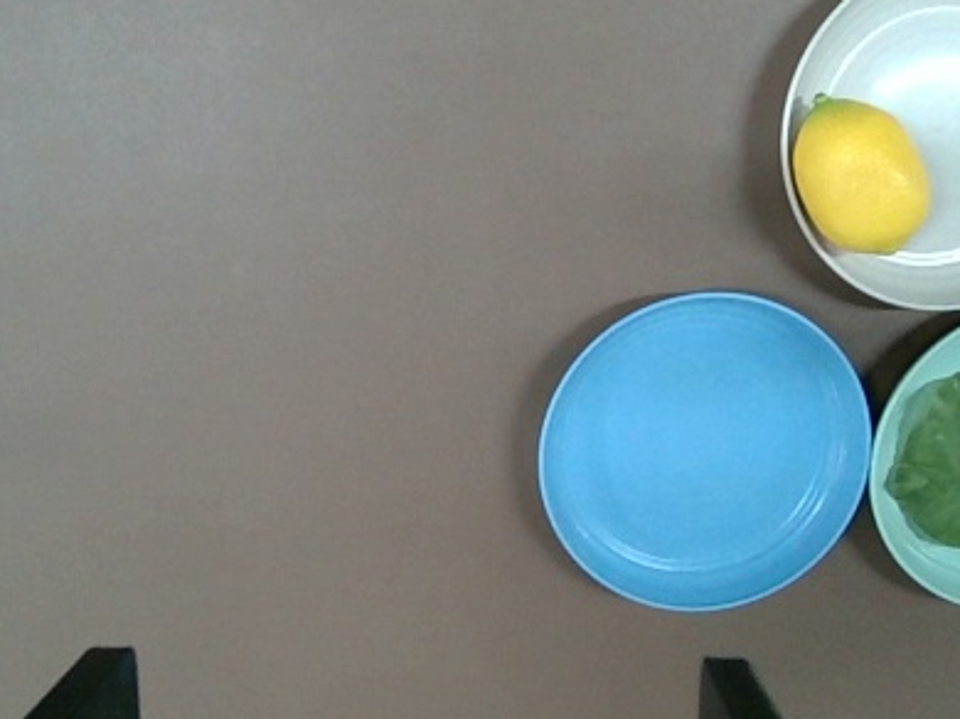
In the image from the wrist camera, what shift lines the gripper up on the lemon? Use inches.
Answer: Right 8.1 inches and up 4.5 inches.
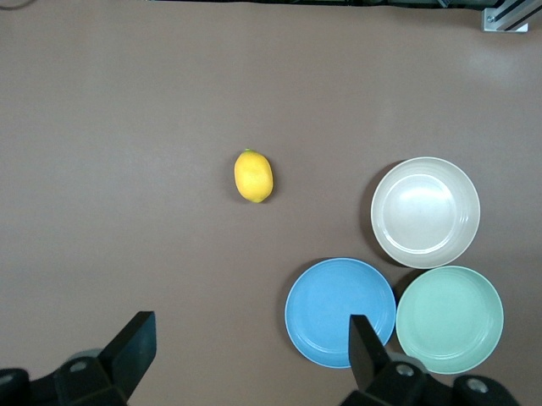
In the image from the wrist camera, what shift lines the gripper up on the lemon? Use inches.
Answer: Left 0.9 inches and up 3.6 inches.
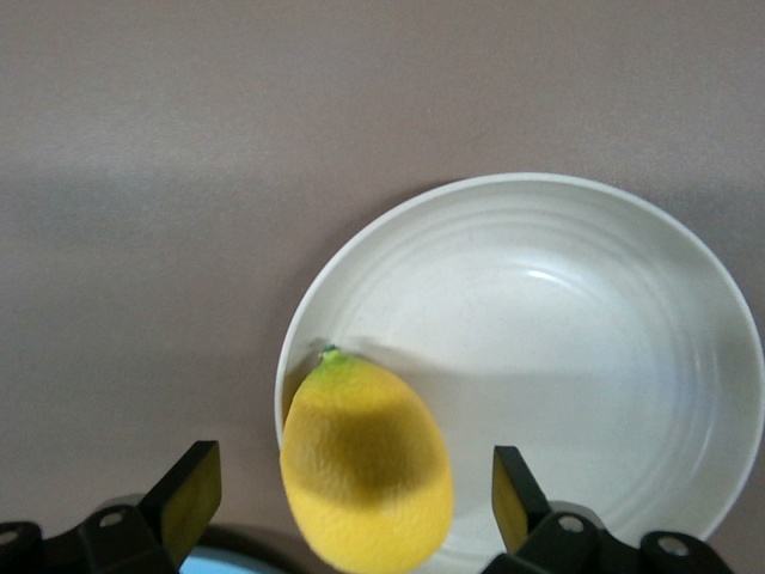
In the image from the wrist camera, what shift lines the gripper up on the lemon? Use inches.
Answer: Right 0.1 inches and up 0.2 inches.
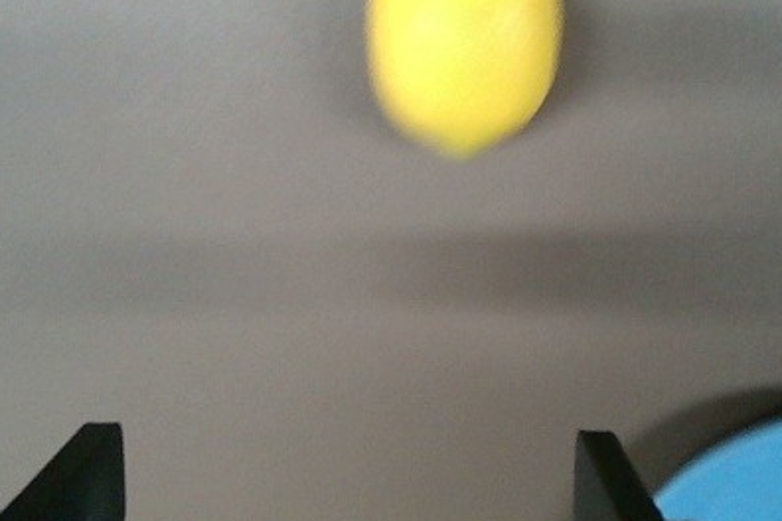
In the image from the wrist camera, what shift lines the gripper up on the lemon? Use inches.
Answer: Right 1.2 inches and up 4.3 inches.
